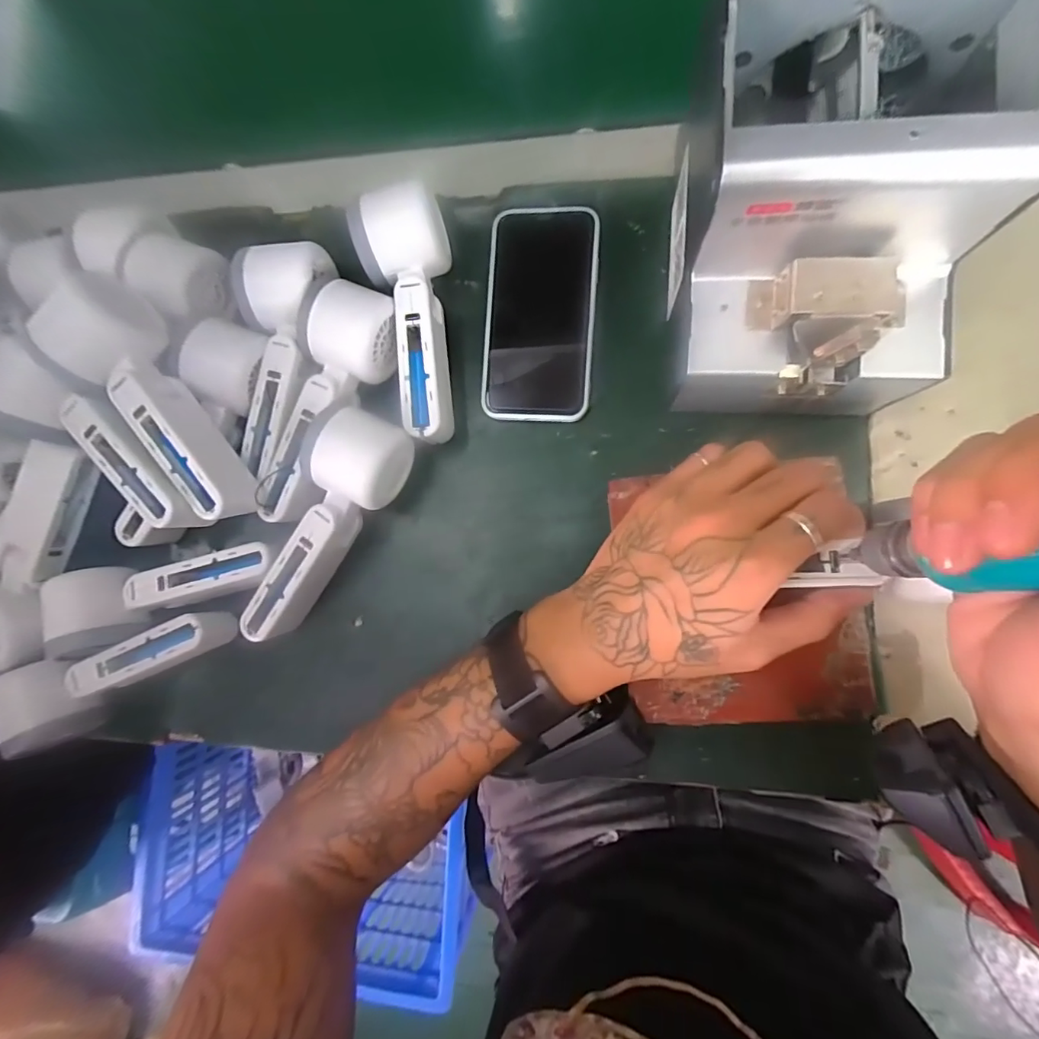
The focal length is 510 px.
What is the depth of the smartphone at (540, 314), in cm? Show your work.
Edge pixels: (548, 208), (533, 422)
Real span across the line of sight ≈ 14.9 cm
Span in pixels = √((548 - 533)² + (422 - 208)²) = 215 px
Depth = focal length · real span / span in pixels = 510 · 14.9 / 215 = 35.3 cm
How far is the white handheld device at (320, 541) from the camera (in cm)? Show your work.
Edge pixels: (375, 415), (262, 642)
Real span across the line of sight ≈ 17.3 cm
Span in pixels = √((375 - 262)² + (642 - 415)²) = 254 px
Depth = focal length · real span / span in pixels = 510 · 17.3 / 254 = 34.7 cm
